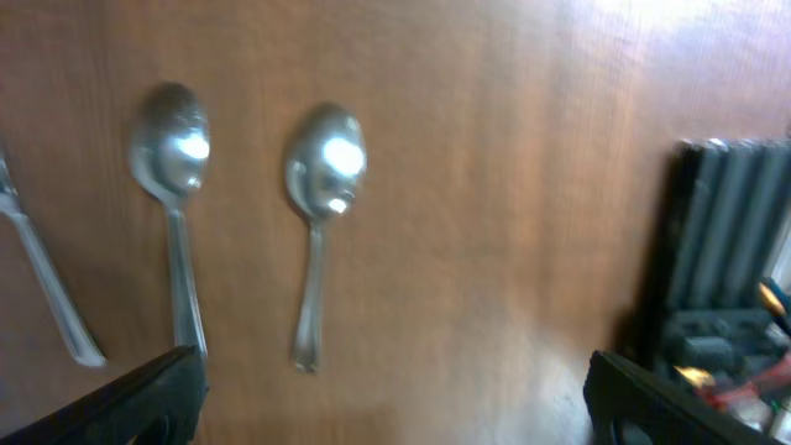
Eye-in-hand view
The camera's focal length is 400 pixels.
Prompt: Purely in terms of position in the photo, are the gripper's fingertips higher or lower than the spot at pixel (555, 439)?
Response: higher

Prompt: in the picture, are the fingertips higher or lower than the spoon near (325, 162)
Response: lower

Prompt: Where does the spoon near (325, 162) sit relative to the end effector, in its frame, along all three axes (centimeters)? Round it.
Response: 4 cm to the left, then 0 cm up, then 16 cm forward

